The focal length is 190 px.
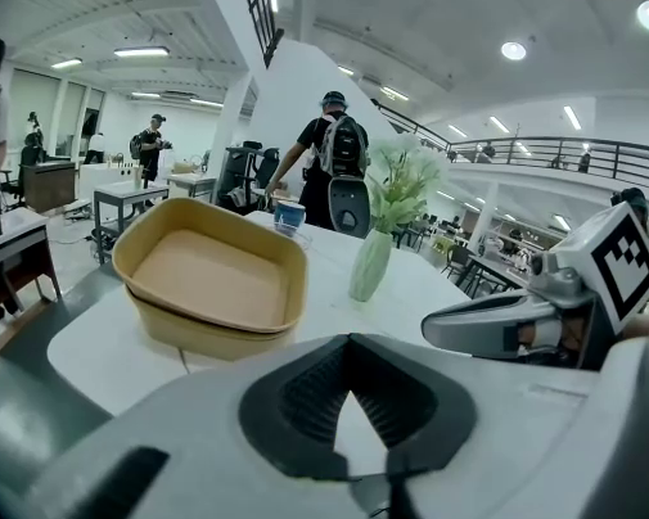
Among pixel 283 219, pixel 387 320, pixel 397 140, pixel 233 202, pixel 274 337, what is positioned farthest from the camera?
pixel 233 202

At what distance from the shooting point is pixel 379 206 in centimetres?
29.0

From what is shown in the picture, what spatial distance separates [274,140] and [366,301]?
4.058 metres

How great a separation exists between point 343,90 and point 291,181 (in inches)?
93.58

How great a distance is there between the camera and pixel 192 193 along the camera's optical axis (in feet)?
7.794

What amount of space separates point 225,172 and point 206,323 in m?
2.952

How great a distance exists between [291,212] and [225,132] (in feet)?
10.538

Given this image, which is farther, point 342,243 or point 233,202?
point 233,202

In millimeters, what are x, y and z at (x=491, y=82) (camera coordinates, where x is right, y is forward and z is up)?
(4468, 2851, 4762)

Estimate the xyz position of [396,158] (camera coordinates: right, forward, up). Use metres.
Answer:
(0.109, 0.260, 0.154)

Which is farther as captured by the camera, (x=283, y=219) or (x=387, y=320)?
(x=283, y=219)

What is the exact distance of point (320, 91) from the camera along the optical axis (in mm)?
3217

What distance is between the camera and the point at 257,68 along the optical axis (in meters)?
2.440

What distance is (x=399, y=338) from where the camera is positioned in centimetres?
26.8

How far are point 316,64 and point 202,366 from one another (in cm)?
505.0

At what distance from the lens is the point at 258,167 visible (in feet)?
8.422

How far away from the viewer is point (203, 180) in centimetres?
247.8

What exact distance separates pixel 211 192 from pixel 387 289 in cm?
336.5

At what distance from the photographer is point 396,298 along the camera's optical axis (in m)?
0.381

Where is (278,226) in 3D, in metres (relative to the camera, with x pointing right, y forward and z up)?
(-0.121, 0.495, 0.084)

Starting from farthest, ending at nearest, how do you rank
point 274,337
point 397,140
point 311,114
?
point 311,114 > point 397,140 > point 274,337

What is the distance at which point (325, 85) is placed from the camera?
10.446 feet

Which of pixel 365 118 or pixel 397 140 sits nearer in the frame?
pixel 397 140
